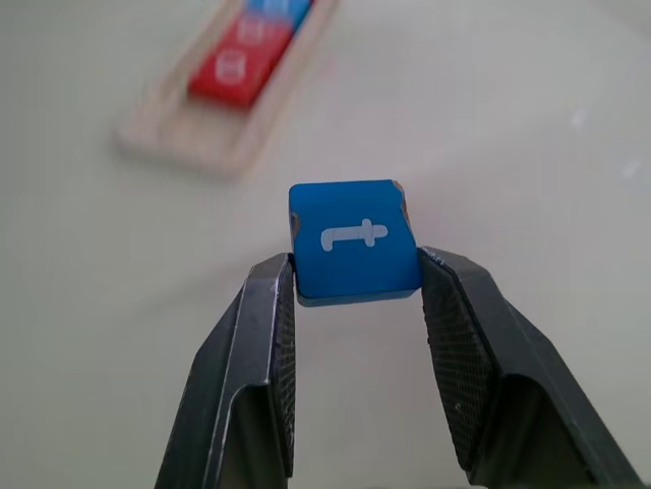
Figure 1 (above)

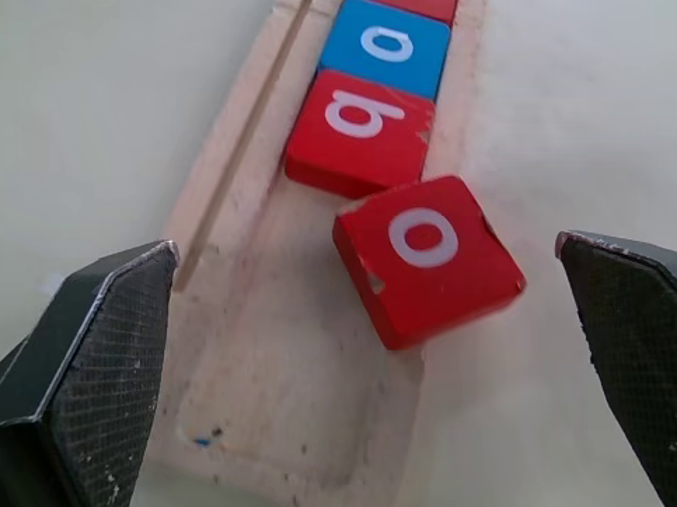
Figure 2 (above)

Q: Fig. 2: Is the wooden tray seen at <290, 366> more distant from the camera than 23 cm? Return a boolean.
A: false
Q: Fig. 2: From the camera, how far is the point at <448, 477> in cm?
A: 10.6
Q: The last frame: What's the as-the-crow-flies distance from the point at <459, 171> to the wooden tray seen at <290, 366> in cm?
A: 6.5
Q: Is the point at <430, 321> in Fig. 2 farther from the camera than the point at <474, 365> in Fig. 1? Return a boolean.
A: true
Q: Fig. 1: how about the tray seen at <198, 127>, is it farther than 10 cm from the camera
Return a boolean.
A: true
